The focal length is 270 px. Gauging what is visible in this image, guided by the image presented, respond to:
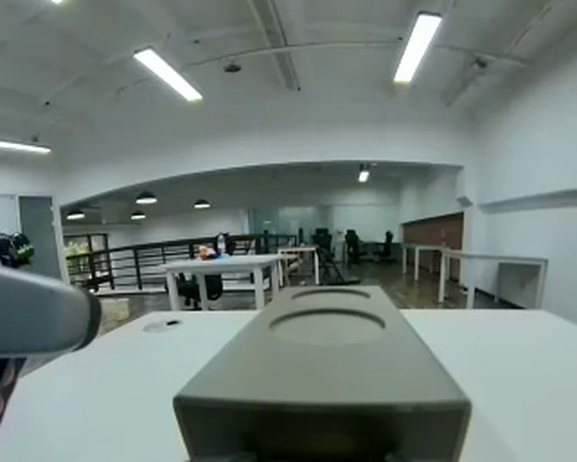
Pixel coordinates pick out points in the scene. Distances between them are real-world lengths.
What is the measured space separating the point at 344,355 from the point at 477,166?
16.142 feet

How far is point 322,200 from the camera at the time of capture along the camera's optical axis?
631.2 centimetres

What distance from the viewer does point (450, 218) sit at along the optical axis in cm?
486.2

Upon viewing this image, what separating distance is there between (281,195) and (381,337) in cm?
621.9

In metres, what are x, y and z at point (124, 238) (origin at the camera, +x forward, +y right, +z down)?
(6.115, -3.818, -0.013)

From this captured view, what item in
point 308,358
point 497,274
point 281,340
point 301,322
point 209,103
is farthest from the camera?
point 209,103

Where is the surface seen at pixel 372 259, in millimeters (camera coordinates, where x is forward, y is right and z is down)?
(6234, 1981, 620)

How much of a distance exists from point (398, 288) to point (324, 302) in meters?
4.517

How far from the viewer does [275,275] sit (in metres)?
2.443

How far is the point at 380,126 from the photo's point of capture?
435.0 cm

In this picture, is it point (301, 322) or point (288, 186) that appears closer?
point (301, 322)

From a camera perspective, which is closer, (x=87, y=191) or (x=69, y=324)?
(x=69, y=324)

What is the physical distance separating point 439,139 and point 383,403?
4.988m

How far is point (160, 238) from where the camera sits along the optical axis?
19.739 ft

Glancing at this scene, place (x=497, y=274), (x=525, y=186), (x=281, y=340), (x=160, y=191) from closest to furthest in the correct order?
(x=281, y=340), (x=525, y=186), (x=497, y=274), (x=160, y=191)

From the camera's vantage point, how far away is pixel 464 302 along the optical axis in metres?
3.192

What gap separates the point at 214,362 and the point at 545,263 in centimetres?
353.6

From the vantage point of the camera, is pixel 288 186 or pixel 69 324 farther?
pixel 288 186

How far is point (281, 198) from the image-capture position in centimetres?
630.8

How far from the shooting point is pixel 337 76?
4175 millimetres

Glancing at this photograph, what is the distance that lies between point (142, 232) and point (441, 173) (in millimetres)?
6524

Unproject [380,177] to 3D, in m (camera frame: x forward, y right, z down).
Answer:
(6.128, 2.020, -1.280)

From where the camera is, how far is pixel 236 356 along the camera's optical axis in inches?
4.86
